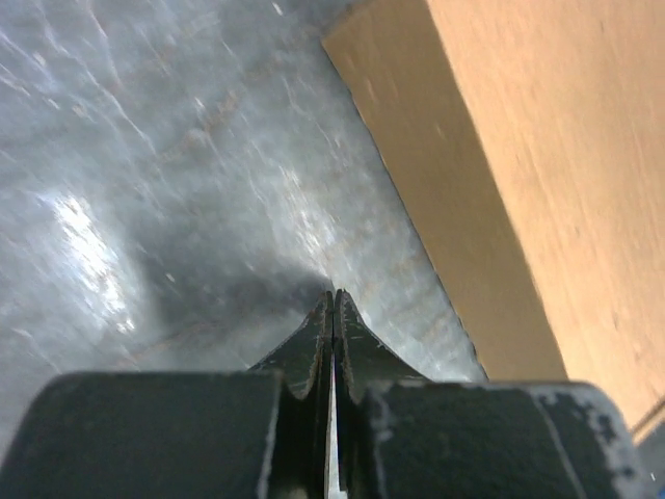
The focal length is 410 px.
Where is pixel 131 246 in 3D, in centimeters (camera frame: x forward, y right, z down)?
(12.5, -6.4, -0.1)

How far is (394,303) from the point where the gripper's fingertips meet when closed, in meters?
0.029

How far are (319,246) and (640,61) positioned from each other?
11.5cm

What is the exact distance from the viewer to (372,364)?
8.3 cm

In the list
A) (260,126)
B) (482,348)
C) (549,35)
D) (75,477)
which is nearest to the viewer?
(75,477)

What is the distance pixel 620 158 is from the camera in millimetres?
125

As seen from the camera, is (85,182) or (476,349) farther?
(476,349)

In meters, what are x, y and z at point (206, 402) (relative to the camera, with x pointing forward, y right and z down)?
(0.032, -0.011, 0.012)

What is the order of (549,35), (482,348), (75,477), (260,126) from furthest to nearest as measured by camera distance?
(482,348) > (260,126) > (549,35) > (75,477)

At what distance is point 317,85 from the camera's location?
0.452ft

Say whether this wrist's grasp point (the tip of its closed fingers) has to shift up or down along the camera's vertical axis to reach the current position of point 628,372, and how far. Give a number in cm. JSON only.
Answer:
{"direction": "down", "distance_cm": 2.5}

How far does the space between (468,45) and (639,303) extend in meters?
0.110

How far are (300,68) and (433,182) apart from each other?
0.190ft

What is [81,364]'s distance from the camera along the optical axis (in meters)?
0.126

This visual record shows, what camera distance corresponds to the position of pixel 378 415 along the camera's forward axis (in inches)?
1.29

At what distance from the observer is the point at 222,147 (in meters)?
0.130

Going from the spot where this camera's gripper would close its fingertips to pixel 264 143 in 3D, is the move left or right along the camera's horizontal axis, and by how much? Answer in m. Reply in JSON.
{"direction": "left", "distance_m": 0.022}

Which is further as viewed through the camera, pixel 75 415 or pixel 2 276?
pixel 2 276

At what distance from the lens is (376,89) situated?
128 millimetres

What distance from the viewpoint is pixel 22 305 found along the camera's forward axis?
0.383 ft

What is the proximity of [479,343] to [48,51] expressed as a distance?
0.593 ft

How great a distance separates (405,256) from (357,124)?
54mm

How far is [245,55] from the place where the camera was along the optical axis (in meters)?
0.128

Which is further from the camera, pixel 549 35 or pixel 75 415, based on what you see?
pixel 549 35

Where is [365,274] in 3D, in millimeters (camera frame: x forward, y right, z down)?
(158, 10, 9)

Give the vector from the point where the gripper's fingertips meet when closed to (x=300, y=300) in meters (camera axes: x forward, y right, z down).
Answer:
(0.000, -0.012, -0.001)

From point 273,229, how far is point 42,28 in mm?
84
